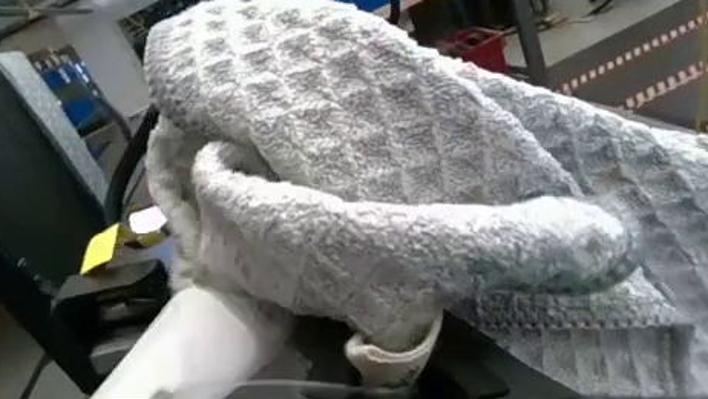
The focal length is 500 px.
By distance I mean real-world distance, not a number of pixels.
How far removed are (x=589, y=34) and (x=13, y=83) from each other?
457.5cm

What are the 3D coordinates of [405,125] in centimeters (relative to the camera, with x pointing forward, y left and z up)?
(9.3, -0.9, 1.4)

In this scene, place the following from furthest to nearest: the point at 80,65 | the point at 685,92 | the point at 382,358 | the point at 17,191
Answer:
the point at 80,65 → the point at 17,191 → the point at 685,92 → the point at 382,358

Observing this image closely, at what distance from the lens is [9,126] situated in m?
3.401

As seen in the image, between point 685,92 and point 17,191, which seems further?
point 17,191

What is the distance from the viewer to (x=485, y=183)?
0.300ft

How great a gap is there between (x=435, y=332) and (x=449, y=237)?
15 millimetres

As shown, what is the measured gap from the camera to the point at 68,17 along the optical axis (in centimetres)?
460.0

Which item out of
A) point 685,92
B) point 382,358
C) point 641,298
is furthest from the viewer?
point 685,92

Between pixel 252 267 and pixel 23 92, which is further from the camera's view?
pixel 23 92

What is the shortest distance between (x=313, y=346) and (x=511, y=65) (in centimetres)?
340.3

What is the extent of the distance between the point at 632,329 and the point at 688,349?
0.045 feet

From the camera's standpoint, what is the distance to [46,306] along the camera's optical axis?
552 millimetres

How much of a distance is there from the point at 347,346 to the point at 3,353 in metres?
4.039

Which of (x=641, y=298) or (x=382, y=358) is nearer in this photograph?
(x=382, y=358)

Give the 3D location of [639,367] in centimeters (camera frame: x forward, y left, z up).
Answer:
(9.9, -5.6, -3.3)

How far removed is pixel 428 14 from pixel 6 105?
9.993 ft

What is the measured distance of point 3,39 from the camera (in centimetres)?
442.8

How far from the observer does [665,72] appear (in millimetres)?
2966

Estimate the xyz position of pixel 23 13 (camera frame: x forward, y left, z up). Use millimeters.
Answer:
(4443, 3047, 1718)

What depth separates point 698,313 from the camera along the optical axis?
103mm

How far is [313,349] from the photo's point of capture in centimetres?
7.3

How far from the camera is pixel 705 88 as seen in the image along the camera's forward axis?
262.7 centimetres
